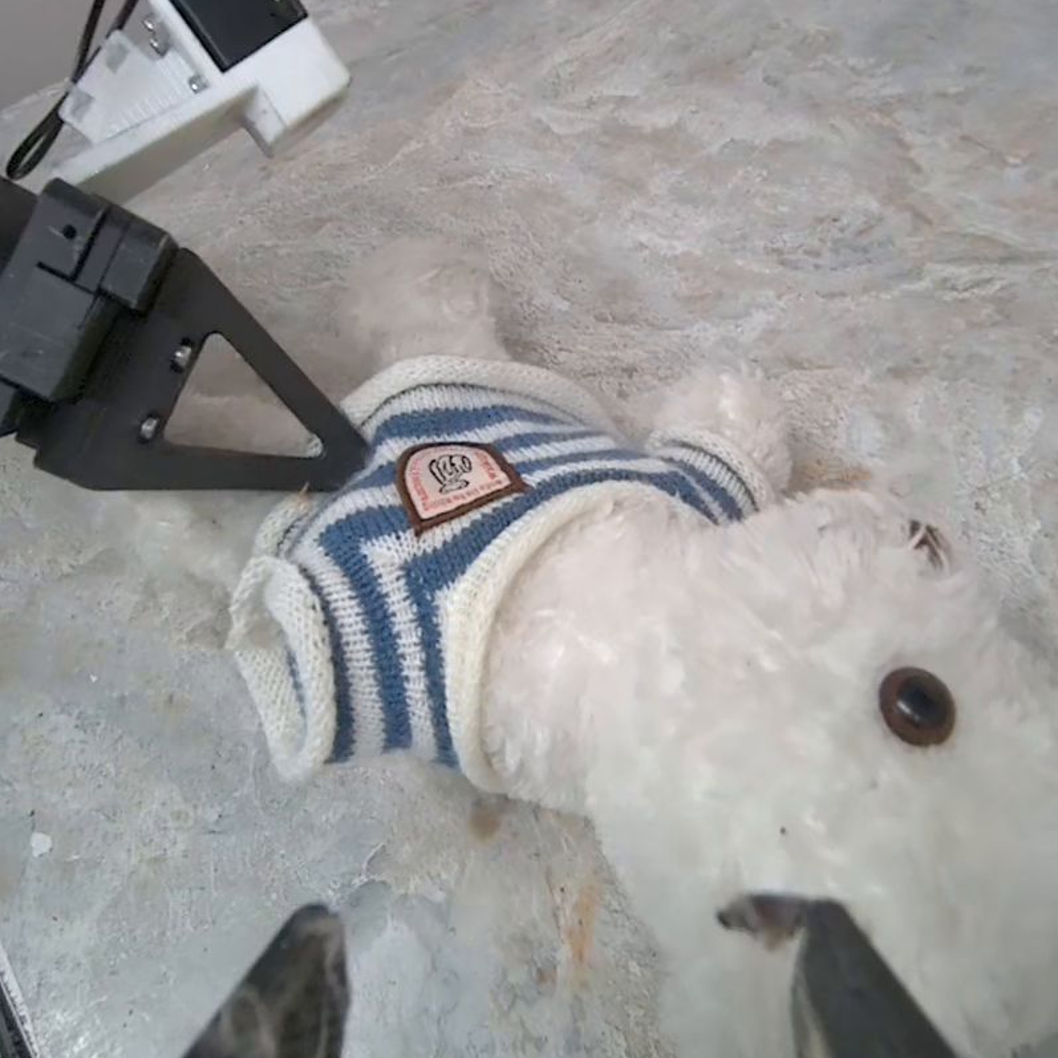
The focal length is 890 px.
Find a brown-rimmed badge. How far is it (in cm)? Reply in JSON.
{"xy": [459, 482], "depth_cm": 24.9}
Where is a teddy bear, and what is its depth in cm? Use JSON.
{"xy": [769, 692], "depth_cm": 19.1}
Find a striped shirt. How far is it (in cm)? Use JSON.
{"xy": [424, 555], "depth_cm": 23.6}
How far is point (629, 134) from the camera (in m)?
0.499
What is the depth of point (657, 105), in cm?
51.3
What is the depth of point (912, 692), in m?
0.185
